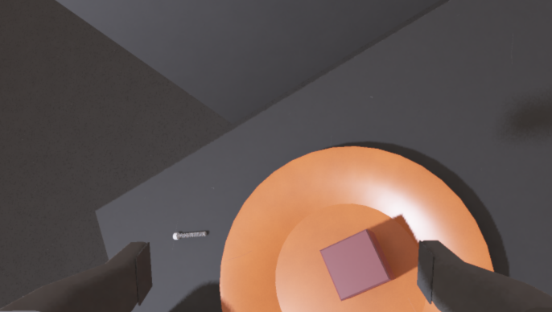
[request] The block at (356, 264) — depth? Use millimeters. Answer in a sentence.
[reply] As far as I can tell, the block at (356, 264) is 301 millimeters from the camera.
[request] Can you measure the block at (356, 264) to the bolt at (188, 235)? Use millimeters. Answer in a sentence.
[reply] In the real scene, the block at (356, 264) and the bolt at (188, 235) are separated by 162 millimeters, point to point.
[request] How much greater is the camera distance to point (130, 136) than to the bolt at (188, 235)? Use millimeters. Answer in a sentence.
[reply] Subtracting the depth of the bolt at (188, 235) from that of point (130, 136) gives 846 millimeters.
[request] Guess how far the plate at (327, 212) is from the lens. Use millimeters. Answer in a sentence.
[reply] The plate at (327, 212) is at a depth of 355 millimeters.
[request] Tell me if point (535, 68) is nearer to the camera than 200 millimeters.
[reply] No.
